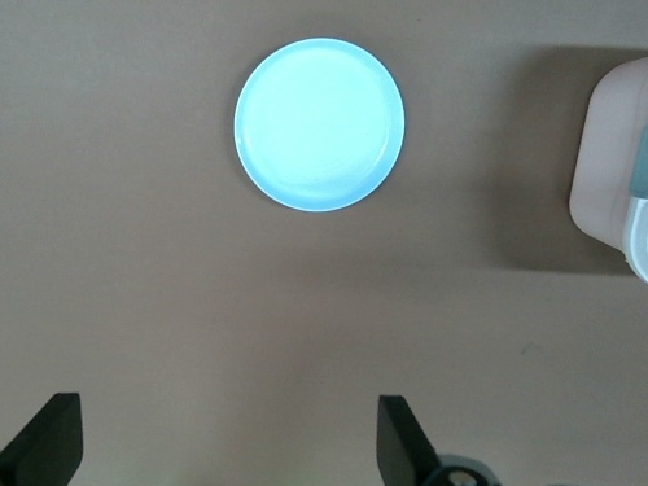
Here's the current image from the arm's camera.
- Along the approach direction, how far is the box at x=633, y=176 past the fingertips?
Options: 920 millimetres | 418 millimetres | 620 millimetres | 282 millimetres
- 282 millimetres
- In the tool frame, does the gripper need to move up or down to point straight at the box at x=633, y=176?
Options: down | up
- up
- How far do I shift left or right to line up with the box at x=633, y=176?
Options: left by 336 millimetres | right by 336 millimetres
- right by 336 millimetres
